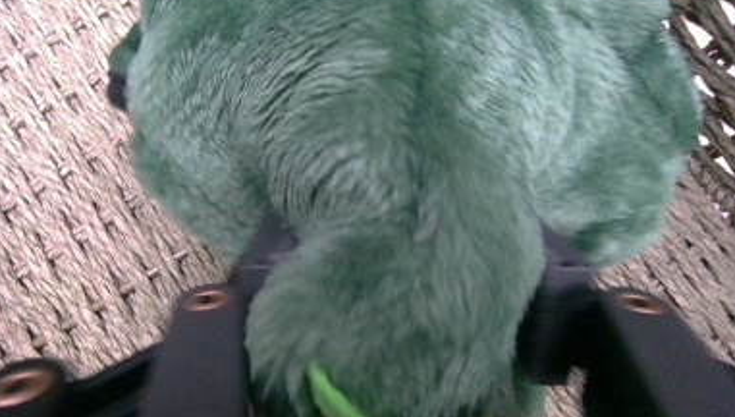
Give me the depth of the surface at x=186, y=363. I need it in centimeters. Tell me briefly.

Approximately 5.7 cm.

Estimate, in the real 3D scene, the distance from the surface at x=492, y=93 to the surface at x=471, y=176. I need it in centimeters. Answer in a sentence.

The distance is about 1.7 cm.

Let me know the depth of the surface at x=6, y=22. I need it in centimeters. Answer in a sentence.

The camera is 16.1 cm from the surface at x=6, y=22.

